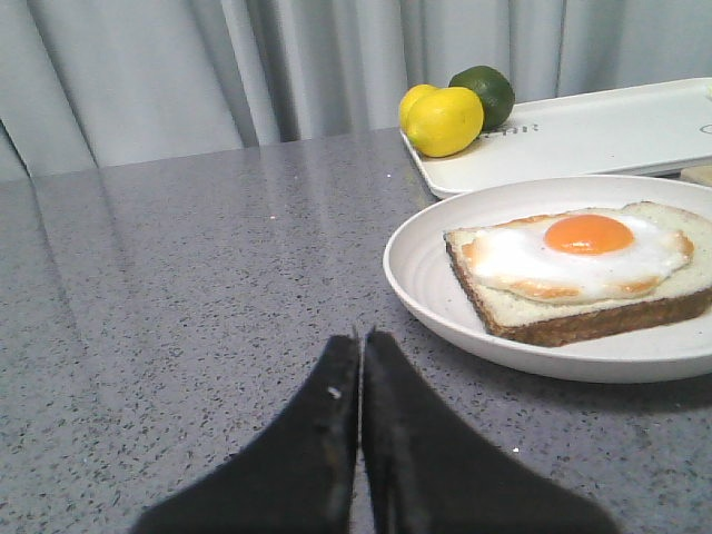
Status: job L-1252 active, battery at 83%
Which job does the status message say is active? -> L-1252
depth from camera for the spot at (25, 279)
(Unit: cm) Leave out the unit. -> 40.7
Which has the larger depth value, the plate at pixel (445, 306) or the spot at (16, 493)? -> plate at pixel (445, 306)
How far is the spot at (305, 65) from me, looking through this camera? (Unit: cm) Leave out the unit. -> 67.3
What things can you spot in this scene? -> Plate, bread with fried egg, yellow and dark green fruits, white tray, speckled countertop, pale curtain
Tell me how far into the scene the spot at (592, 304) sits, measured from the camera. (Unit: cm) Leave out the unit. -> 24.1
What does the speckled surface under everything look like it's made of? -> Stone, like granite
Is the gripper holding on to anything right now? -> No, nothing
